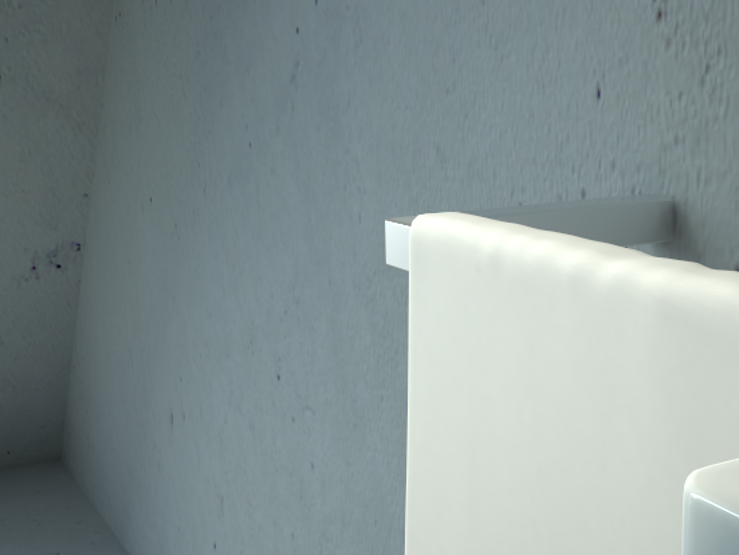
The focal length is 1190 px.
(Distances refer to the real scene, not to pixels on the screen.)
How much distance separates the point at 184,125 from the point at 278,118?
371mm

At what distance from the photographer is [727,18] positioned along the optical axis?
731mm

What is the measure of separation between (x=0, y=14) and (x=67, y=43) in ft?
0.43

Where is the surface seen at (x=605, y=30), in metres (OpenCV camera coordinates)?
(0.17, -0.17, 0.84)

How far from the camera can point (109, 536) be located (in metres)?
2.44

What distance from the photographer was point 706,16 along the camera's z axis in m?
0.75

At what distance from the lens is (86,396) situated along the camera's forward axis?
256 centimetres

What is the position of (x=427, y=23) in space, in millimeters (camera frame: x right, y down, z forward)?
(52, -228, 1065)

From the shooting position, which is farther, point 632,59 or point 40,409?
point 40,409

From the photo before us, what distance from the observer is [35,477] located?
9.17 feet

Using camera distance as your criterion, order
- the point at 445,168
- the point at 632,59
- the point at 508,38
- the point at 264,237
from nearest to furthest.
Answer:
the point at 632,59 → the point at 508,38 → the point at 445,168 → the point at 264,237

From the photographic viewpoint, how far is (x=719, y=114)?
75 centimetres

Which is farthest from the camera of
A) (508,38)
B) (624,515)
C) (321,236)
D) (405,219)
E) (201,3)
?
(201,3)

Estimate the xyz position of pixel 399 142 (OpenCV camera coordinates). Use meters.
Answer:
(0.03, -0.13, 1.14)

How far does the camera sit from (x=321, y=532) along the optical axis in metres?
1.42

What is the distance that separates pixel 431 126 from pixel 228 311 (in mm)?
648

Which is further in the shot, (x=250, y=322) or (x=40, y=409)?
(x=40, y=409)

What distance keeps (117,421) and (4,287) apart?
376mm

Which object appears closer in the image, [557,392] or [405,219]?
[557,392]

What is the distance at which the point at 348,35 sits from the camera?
1.21 meters

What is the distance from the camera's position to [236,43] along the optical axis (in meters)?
1.51

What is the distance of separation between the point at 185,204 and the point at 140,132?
0.25m

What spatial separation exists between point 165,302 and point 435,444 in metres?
1.29
